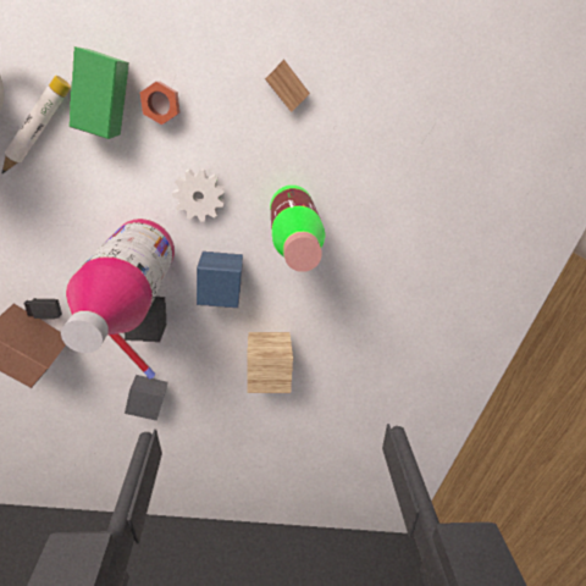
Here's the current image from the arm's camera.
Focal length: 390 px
Is the block at (98,93) left or right of the gripper, and by how much?
A: left: 15 centimetres B: right: 15 centimetres
A: left: 15 centimetres
how far should the hand go to the side and up or down to be in front of the block at (287,86)
A: right: 2 centimetres and down: 9 centimetres B: right: 2 centimetres and up: 9 centimetres
B: right: 2 centimetres and up: 9 centimetres
Hand frame: the nut at (148,103)'s up/down offset from the tool axis?
A: down: 8 centimetres B: up: 8 centimetres
B: up: 8 centimetres
What is the forward (approach-axis) distance from the jaw tips to the gear at (203,187)?
A: 110 centimetres B: 59 centimetres C: 32 centimetres
C: 32 centimetres
How far away from the viewer does the block at (98,93) sit?
A: 34 centimetres B: 19 centimetres
A: 34 centimetres
What's the distance from the claw tips to the bottle at (117,285)?
A: 23 centimetres B: 12 centimetres C: 6 centimetres D: 47 centimetres
A: 23 centimetres
Is the target, the nut at (148,103), left or right of where the fingers are?
A: right B: left
B: left
